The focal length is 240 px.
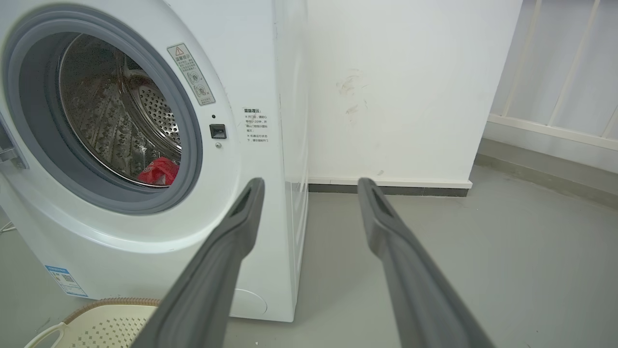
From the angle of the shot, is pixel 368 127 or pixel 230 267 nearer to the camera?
pixel 230 267

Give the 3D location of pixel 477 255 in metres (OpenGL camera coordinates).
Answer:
(0.529, -0.262, -0.731)

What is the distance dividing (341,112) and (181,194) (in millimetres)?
660

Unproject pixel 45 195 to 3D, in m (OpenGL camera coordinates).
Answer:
(-0.523, -0.049, -0.452)

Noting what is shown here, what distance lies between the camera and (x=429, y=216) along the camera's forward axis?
2.987 feet

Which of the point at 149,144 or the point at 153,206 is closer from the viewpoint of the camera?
the point at 153,206

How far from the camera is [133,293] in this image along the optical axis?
0.545m

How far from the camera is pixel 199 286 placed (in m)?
0.064

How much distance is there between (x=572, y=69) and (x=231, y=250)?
1647 mm

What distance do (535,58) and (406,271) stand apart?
162.3cm

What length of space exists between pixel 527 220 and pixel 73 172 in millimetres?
1351

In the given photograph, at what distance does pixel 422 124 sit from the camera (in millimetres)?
908

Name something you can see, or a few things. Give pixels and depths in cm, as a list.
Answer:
- clothes (158, 172): 59.4 cm

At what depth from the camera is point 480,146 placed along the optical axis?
134.9 centimetres

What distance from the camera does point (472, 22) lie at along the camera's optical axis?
74.8cm

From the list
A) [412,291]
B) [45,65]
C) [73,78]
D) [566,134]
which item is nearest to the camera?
[412,291]

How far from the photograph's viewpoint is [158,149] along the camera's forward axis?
29.95 inches

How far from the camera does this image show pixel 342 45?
80.9 cm
